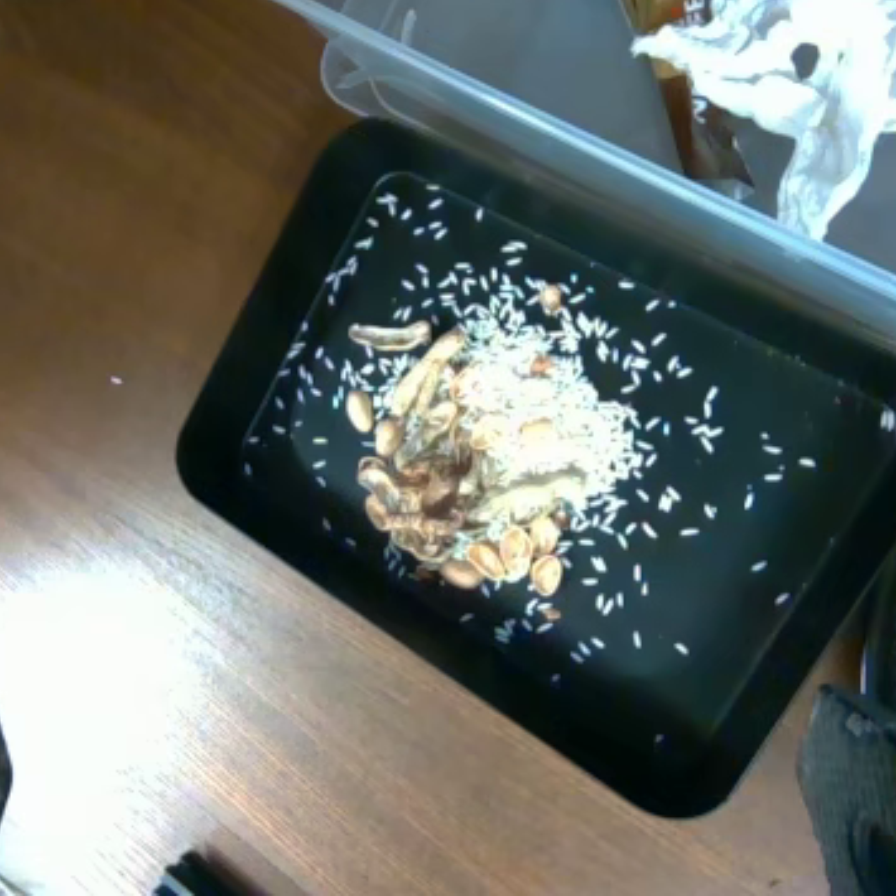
Q1. what's the side-to-side gap from the fingers to the black tray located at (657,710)
(a) left by 10 cm
(b) right by 10 cm
A1. (b) right by 10 cm

